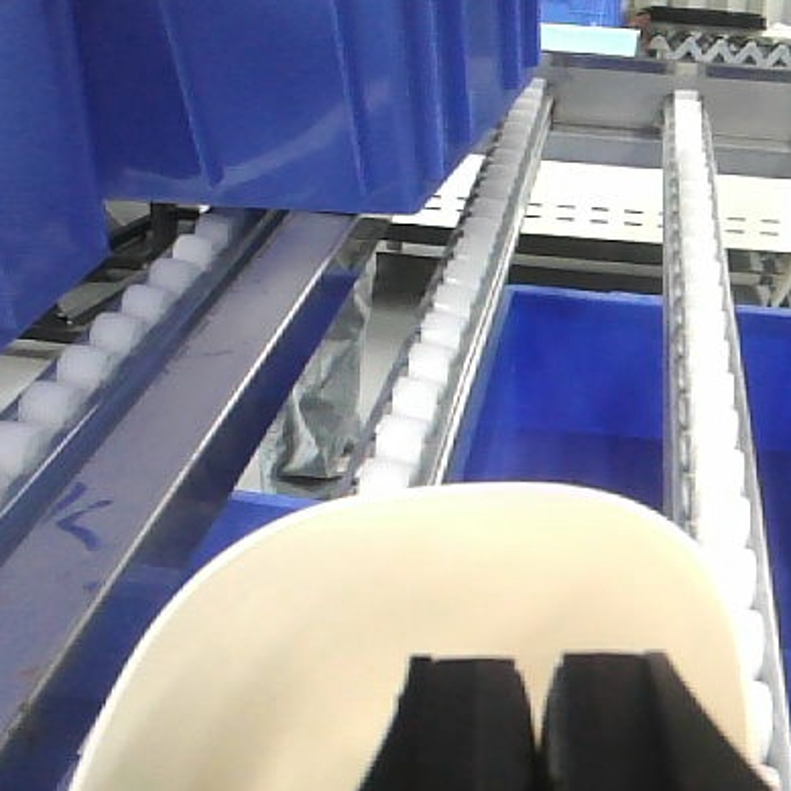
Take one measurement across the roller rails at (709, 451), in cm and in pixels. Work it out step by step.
Actual size ≈ 4.0 cm
Edges: (666, 457), (753, 446)
Size in the image = √((753 − 666)² + (457 − 446)²) = 88 px
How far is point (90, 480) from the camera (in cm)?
41.2
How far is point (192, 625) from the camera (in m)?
0.207
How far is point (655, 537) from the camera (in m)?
0.226
